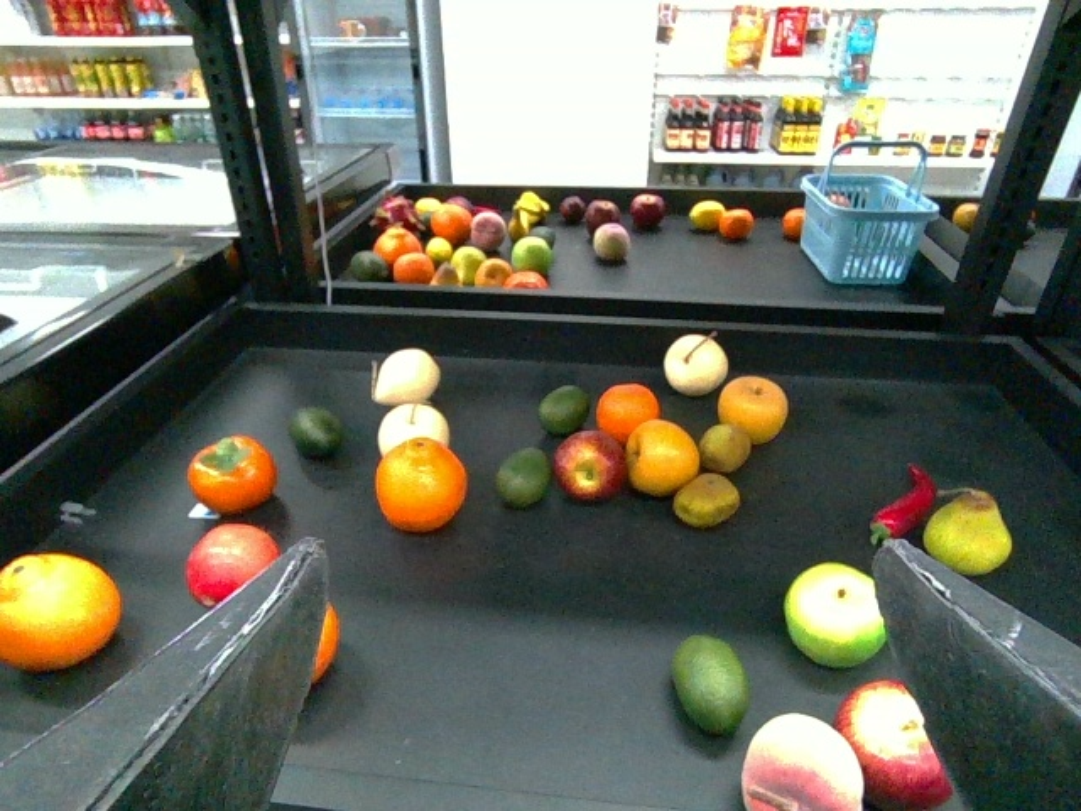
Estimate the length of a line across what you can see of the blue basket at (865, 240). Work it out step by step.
True span ≈ 24.8 cm
Edge pixels: (806, 212), (938, 212)
Apparent span = 938 − 806 = 132 px
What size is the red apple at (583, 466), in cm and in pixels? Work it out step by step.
True span ≈ 8.3 cm
Edge pixels: (553, 466), (625, 466)
Apparent span = 625 − 553 = 72 px
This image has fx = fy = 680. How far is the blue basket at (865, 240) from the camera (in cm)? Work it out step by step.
Distance = focal length × true span ÷ apparent span = 680 × 24.8 ÷ 132 = 127.8 cm
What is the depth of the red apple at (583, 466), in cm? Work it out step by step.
Distance = focal length × true span ÷ apparent span = 680 × 8.3 ÷ 72 = 78.4 cm
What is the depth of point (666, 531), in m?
0.733
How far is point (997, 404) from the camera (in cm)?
93.7
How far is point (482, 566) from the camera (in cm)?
69.4
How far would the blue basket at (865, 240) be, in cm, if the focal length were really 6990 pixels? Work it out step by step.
Distance = focal length × true span ÷ apparent span = 6990 × 24.8 ÷ 132 = 1313.3 cm
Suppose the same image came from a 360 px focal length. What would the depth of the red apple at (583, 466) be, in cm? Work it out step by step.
Distance = focal length × true span ÷ apparent span = 360 × 8.3 ÷ 72 = 41.5 cm
